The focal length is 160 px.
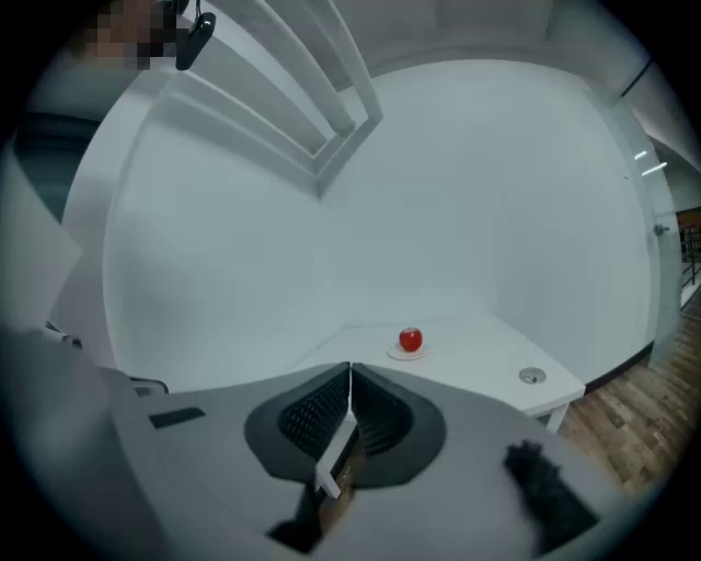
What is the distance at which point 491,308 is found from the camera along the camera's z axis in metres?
0.649

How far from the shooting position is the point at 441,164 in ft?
2.264

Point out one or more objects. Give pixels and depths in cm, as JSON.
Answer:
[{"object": "plate", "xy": [403, 355], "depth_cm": 51.9}]

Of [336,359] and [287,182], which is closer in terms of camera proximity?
[336,359]

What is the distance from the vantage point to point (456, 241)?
0.701 metres

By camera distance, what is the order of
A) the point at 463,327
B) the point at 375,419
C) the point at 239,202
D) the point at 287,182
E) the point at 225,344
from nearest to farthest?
1. the point at 375,419
2. the point at 225,344
3. the point at 239,202
4. the point at 463,327
5. the point at 287,182

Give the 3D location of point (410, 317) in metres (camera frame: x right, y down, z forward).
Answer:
(0.300, 0.195, 0.810)

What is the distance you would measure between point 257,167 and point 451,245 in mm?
948

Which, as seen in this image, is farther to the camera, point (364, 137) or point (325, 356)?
point (364, 137)

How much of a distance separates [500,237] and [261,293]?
1050mm

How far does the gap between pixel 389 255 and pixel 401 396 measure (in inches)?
31.77

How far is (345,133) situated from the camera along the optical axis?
2.902 feet

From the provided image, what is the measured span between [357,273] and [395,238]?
0.277 m

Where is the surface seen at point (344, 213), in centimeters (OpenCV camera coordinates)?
(-4.2, -38.2, 91.9)

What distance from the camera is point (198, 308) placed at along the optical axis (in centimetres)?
34.8

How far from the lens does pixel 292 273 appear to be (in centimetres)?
70.0

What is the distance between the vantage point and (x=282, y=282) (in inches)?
25.12

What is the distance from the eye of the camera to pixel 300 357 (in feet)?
2.114
